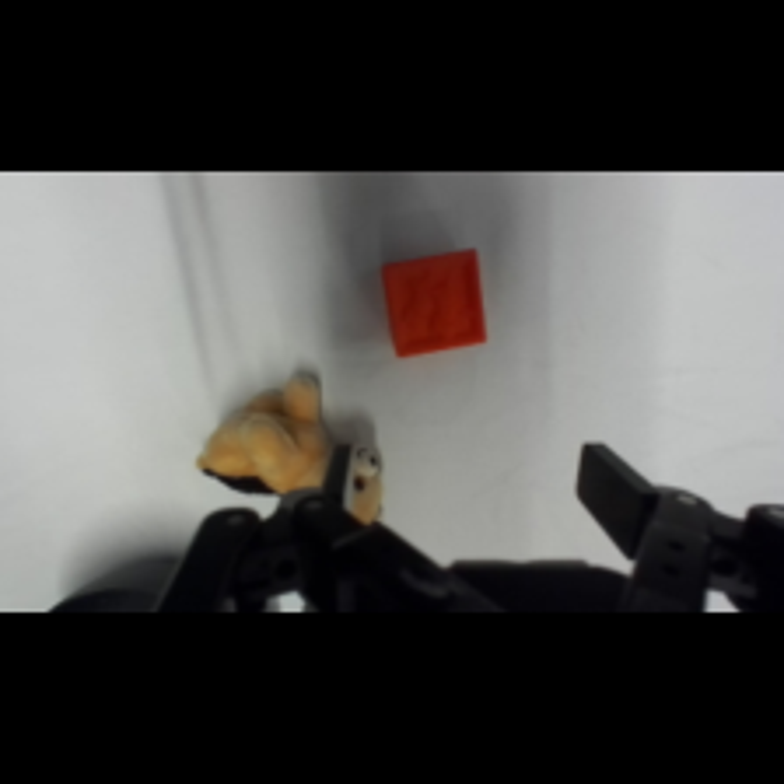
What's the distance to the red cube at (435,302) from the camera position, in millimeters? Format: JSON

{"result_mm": 249}

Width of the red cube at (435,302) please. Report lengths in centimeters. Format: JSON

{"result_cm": 5.8}

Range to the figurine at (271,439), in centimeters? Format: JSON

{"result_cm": 24.7}

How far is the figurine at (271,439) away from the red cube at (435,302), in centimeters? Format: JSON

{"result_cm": 12.5}

